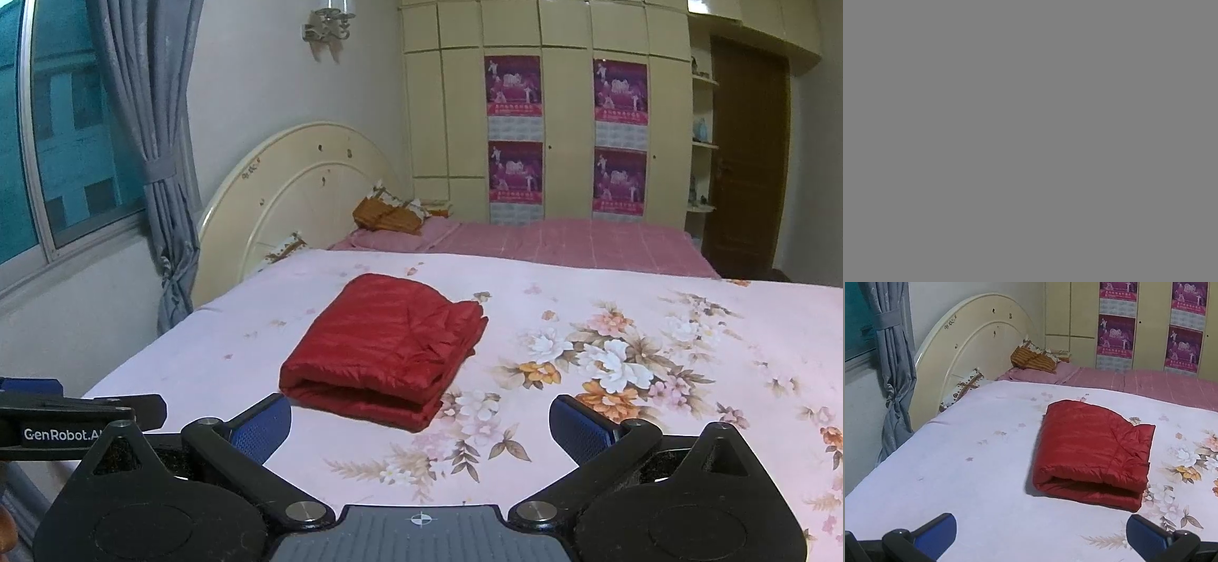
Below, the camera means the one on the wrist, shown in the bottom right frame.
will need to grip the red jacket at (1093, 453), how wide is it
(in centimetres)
around 23.6 centimetres
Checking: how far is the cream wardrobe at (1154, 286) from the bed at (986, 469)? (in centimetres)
around 255.0 centimetres
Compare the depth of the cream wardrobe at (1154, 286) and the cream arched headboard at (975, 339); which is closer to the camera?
the cream arched headboard
